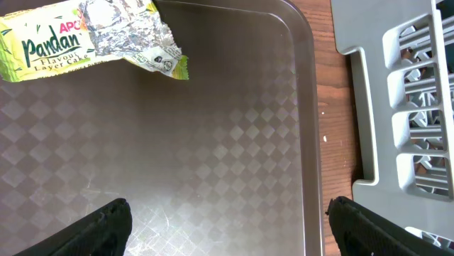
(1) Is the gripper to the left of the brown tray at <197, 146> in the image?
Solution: no
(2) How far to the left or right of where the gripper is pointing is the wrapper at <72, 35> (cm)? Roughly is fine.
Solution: left: 13 cm
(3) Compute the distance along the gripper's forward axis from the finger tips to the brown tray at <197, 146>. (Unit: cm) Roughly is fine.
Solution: 12 cm
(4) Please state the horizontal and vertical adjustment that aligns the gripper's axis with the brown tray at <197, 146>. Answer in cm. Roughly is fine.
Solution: left: 3 cm; down: 4 cm
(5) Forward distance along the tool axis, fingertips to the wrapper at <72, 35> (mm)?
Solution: 132 mm
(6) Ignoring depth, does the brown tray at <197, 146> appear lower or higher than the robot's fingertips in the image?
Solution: higher
